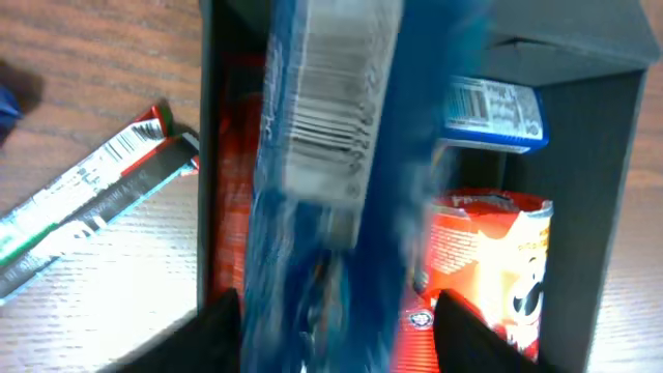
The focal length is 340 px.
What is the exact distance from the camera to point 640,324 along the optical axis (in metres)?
0.310

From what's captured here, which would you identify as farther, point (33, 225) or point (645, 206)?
point (645, 206)

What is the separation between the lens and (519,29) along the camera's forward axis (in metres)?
0.134

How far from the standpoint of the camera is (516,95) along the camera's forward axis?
7.84 inches

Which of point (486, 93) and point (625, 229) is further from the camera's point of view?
point (625, 229)

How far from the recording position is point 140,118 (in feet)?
0.516

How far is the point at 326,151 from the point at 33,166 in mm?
165

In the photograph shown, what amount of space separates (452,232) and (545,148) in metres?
0.089

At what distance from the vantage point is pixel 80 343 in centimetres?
17.9

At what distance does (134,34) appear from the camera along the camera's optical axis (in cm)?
16.3

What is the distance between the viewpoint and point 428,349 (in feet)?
0.583

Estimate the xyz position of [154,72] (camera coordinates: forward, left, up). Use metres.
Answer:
(0.168, 0.090, 0.058)

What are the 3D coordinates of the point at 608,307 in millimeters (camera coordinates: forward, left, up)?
(294, -243, -106)

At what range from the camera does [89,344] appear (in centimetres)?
18.0

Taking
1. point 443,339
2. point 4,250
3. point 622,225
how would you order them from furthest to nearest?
point 622,225, point 4,250, point 443,339

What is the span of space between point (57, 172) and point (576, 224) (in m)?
0.273

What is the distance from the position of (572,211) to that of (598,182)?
0.021 meters

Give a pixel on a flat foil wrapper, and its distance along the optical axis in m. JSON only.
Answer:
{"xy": [94, 197], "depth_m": 0.152}

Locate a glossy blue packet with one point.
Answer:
(332,155)
